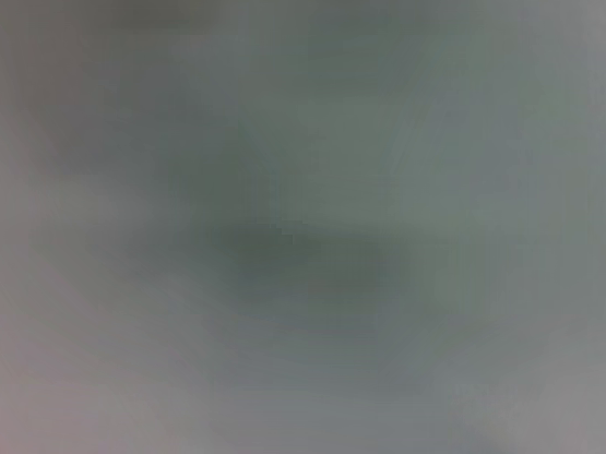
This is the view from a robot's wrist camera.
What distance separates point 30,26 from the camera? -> 22 cm
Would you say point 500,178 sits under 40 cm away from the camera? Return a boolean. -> True
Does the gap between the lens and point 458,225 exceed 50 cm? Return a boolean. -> False
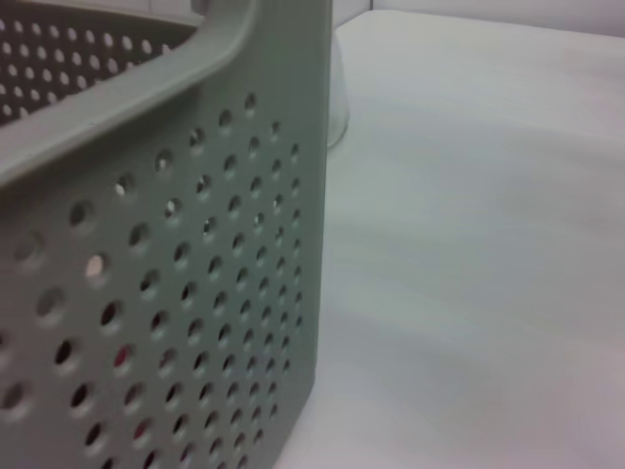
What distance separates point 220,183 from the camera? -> 13 cm
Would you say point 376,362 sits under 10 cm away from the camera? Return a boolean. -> False
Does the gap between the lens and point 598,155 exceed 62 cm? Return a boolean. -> False
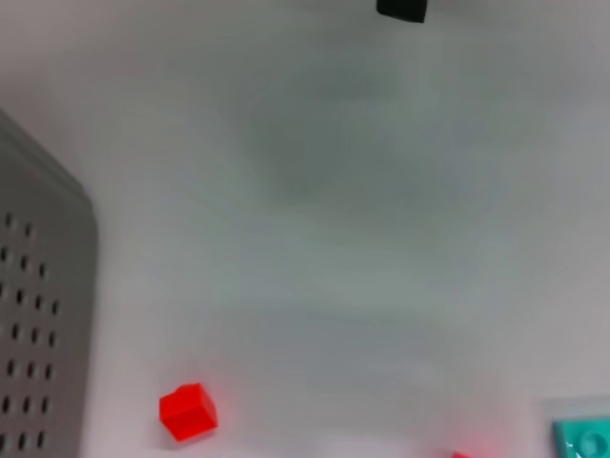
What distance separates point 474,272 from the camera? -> 22 cm
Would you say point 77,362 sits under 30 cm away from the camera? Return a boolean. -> True
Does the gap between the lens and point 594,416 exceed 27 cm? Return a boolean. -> False
